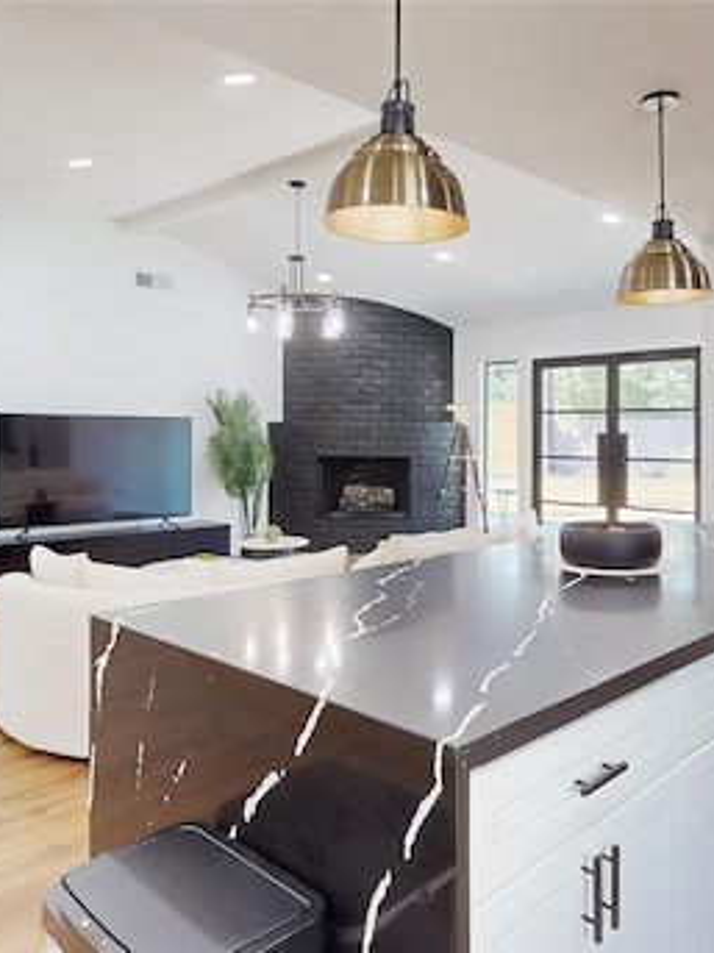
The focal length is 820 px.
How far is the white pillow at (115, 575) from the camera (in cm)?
342.2
